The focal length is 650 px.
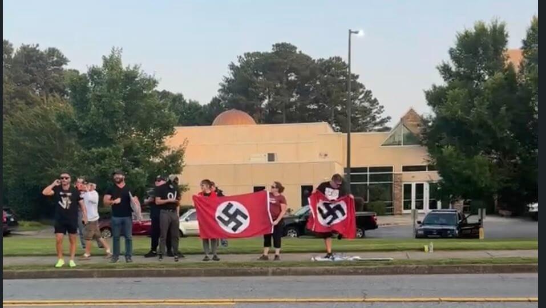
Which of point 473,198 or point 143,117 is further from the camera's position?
point 143,117

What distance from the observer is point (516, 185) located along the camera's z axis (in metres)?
27.3

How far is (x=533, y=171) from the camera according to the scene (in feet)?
89.0

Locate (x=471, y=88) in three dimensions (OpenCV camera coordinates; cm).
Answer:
(890, -293, 2909)

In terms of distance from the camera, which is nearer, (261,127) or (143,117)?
(143,117)

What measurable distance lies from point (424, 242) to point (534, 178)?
475 inches

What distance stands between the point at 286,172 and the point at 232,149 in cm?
544

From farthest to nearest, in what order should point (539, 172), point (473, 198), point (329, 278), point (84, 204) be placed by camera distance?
1. point (473, 198)
2. point (84, 204)
3. point (329, 278)
4. point (539, 172)

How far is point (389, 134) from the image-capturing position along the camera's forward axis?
160 feet

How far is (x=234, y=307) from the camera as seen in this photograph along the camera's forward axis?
841cm

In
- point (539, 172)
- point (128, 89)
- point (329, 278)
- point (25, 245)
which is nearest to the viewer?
point (539, 172)

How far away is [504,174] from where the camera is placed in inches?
1073

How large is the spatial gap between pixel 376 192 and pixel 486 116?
2231 centimetres

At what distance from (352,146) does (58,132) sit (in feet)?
69.8

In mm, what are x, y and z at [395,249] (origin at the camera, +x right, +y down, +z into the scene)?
(2785, 2180, 14805)

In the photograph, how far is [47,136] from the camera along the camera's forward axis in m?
39.5

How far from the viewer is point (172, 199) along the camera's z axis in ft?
44.9

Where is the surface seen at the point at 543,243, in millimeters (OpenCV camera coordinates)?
(1759, 581, 4223)

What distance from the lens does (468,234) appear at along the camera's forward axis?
25.5 meters

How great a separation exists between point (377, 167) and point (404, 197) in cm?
298

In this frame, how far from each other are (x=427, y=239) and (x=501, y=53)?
1048 centimetres

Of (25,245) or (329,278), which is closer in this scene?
(329,278)

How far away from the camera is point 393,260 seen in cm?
1257
